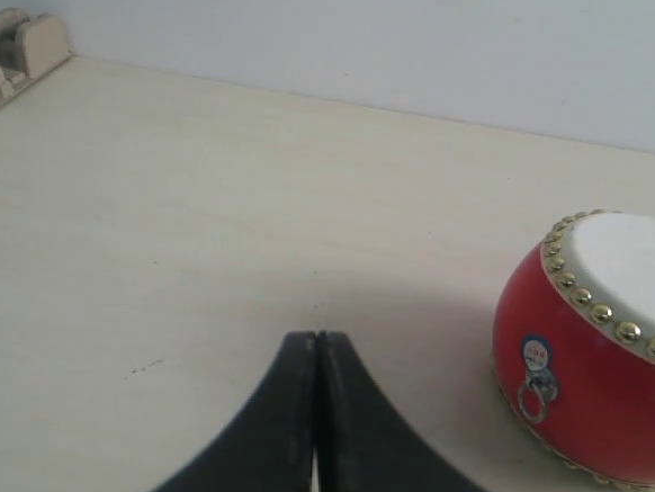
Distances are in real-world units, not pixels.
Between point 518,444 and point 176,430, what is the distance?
18.9 cm

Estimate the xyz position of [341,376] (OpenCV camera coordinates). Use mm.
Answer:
(2, 22, 96)

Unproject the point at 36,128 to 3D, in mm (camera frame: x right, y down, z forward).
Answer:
(-278, -112, 524)

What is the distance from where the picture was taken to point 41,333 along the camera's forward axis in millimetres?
335

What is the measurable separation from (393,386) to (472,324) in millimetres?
86

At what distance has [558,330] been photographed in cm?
27.7

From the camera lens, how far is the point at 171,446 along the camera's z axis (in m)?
0.290

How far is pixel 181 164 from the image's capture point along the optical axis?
50.8 centimetres

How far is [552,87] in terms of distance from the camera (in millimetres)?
636

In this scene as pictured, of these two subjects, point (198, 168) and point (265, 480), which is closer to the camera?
point (265, 480)

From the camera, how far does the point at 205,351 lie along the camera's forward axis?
1.117 ft

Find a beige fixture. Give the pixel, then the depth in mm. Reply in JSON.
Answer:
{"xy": [3, 53], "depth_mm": 583}

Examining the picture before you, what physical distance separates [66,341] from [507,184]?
1.394 ft

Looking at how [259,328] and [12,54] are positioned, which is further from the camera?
[12,54]

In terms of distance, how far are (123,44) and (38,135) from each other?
0.197 m

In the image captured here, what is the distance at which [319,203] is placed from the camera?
1.607 feet

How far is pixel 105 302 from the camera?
1.185ft

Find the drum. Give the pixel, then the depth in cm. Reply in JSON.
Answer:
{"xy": [594, 368], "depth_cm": 26.4}

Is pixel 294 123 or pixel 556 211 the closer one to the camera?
pixel 556 211
